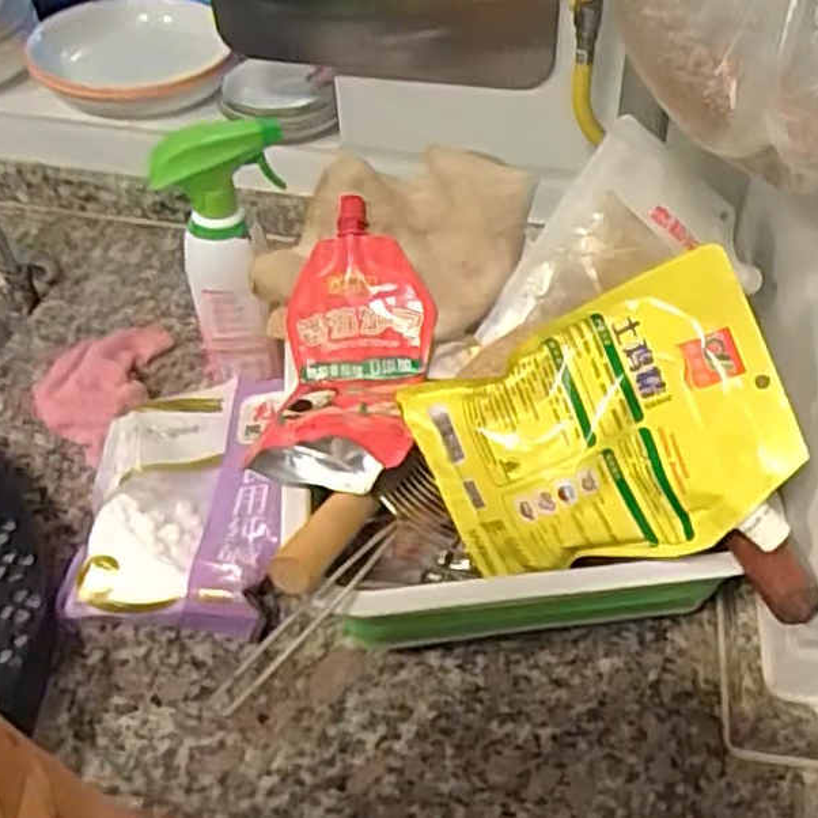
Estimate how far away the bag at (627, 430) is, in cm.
50.5
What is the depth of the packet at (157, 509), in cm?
65.3
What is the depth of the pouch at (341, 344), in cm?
58.3
